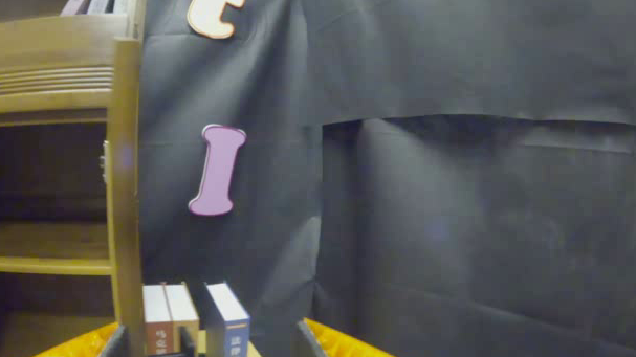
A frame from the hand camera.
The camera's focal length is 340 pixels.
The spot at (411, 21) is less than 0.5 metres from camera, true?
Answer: nope
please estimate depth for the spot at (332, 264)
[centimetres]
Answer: about 106.8 centimetres
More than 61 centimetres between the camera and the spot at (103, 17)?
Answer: nope
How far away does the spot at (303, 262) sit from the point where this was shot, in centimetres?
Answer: about 115.1 centimetres
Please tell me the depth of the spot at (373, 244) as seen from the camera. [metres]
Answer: about 0.839 metres
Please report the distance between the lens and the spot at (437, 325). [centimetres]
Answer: about 64.5 centimetres
